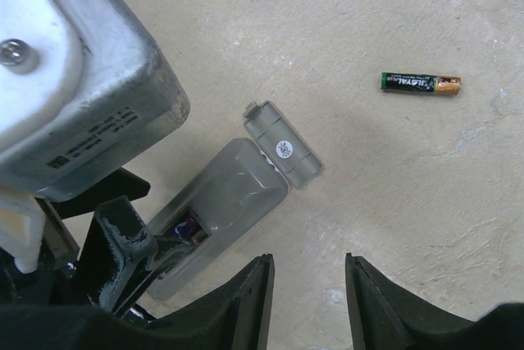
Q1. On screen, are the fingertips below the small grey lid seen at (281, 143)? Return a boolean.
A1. True

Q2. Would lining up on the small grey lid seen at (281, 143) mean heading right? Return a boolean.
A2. False

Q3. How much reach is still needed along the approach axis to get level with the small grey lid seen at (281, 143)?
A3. 3.6 inches

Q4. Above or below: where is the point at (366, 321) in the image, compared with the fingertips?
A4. Below

